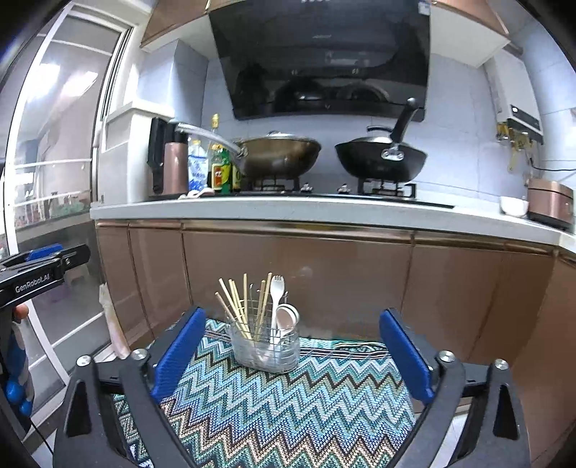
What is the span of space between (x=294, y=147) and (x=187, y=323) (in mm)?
623

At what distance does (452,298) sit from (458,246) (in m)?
0.13

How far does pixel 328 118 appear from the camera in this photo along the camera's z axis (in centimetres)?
89.0

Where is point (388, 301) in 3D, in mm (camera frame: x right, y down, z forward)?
(222, 128, 469)

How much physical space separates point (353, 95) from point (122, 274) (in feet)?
3.84

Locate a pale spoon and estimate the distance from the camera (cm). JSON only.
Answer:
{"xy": [286, 319], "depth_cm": 39.7}

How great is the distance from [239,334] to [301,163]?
0.53m

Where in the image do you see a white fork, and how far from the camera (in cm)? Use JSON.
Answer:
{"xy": [276, 288], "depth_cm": 43.7}

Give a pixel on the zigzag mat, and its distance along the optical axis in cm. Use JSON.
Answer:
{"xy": [288, 407], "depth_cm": 32.1}

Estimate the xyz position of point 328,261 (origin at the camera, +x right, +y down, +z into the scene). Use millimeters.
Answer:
(77, 35, 473)

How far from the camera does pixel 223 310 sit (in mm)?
574

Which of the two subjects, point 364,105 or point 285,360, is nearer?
point 285,360

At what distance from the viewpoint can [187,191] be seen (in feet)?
2.15

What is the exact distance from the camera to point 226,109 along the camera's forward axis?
3.187 feet

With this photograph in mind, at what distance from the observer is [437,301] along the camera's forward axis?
0.44 meters

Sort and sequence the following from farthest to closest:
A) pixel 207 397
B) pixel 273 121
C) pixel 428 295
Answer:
pixel 273 121, pixel 428 295, pixel 207 397

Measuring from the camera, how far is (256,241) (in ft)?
1.62

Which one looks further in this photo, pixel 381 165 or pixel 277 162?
pixel 277 162

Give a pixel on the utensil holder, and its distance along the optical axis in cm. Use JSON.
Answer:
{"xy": [265, 347], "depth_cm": 38.8}

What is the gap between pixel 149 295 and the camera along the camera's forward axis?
0.64 meters

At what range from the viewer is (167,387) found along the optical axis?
63 millimetres
